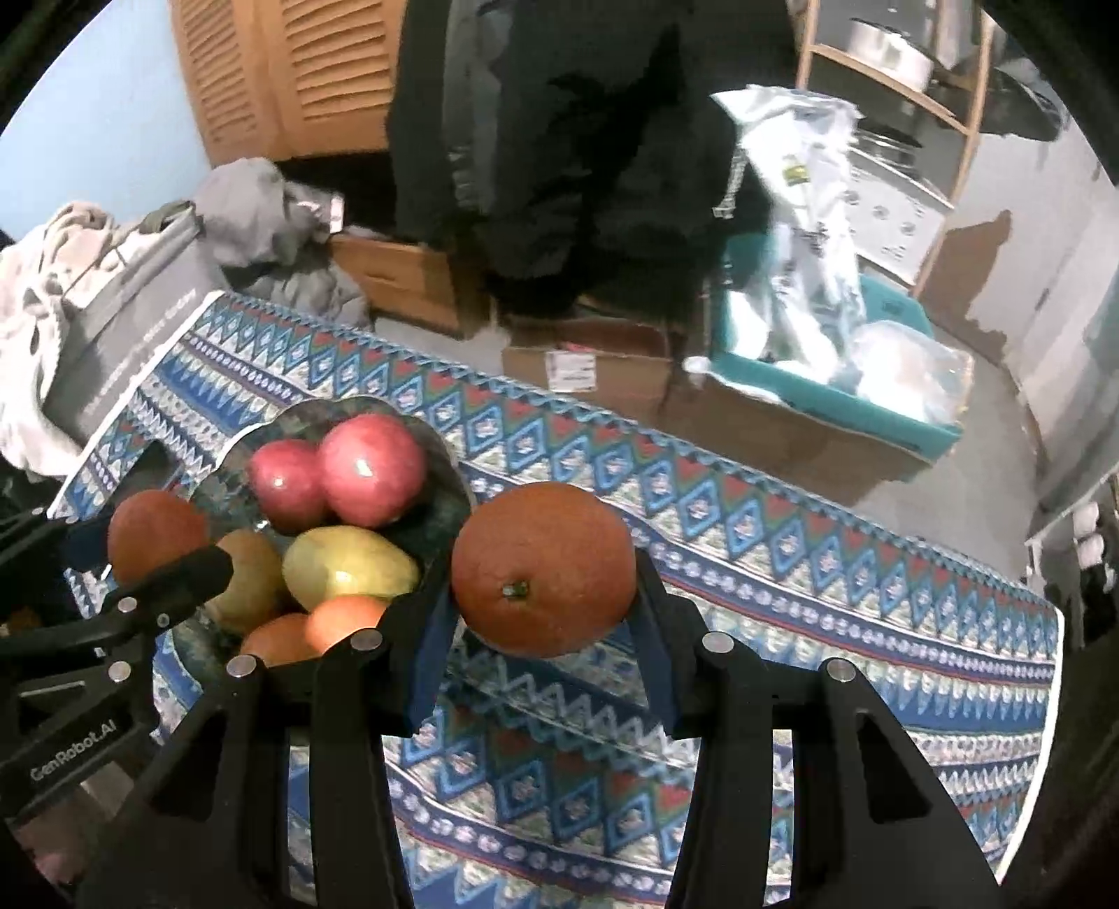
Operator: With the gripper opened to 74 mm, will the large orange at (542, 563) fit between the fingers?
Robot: Yes
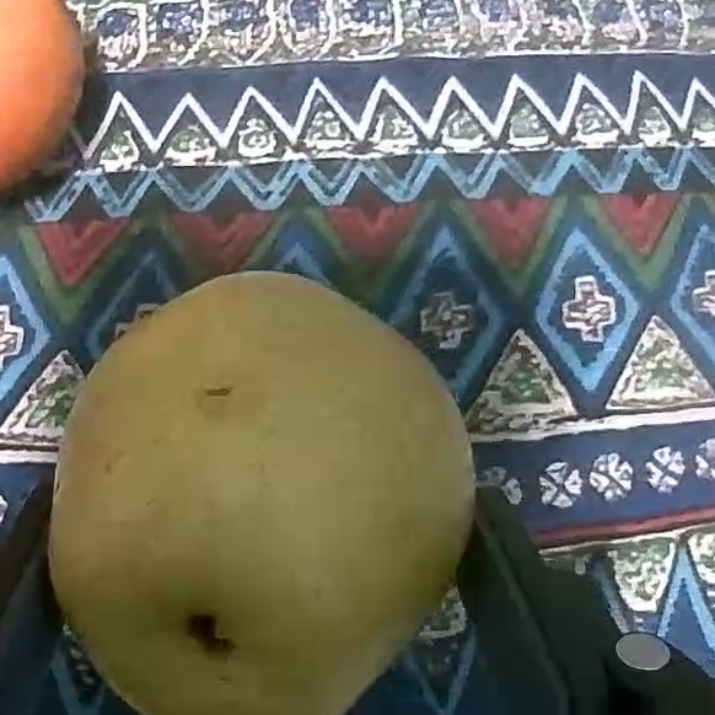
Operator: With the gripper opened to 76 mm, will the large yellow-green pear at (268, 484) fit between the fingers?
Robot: Yes
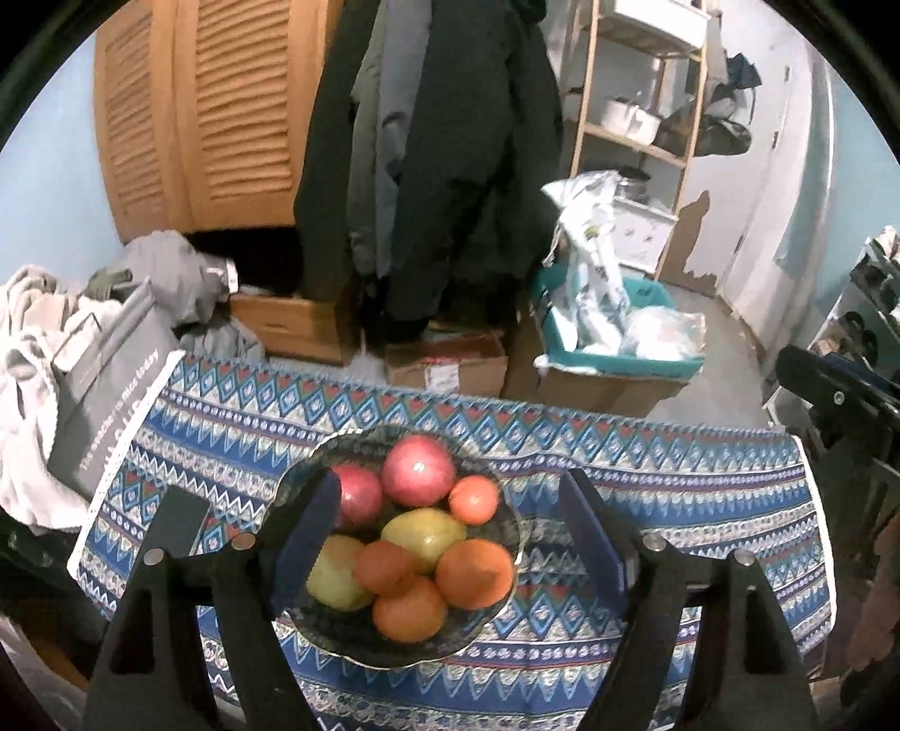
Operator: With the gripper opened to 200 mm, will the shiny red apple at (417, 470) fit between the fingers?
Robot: Yes
